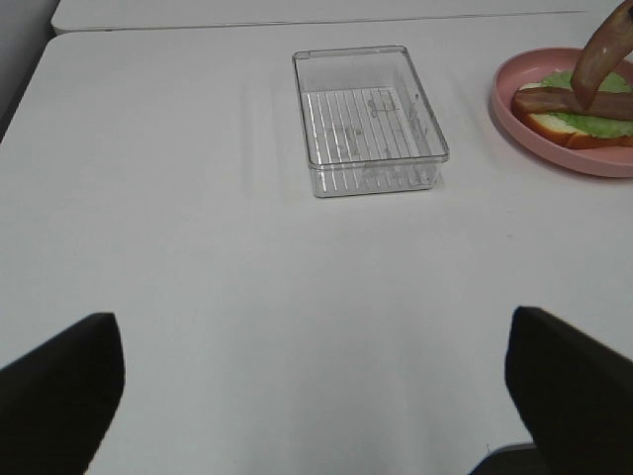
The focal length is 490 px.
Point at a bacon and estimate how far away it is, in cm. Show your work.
Location: (609, 44)
Opposite edges: (590, 40), (618, 61)
Size in pixels = sqrt((618 - 590)**2 + (61 - 40)**2) = 35 px
Real size ~ 3.4 cm
Depth = focal length * real size / size in pixels = 490 * 3.4 / 35 = 47.6 cm
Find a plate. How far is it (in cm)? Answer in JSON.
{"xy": [528, 66], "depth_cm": 59.8}
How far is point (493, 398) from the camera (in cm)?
35.4
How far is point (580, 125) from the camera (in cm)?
51.4
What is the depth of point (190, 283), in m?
0.415
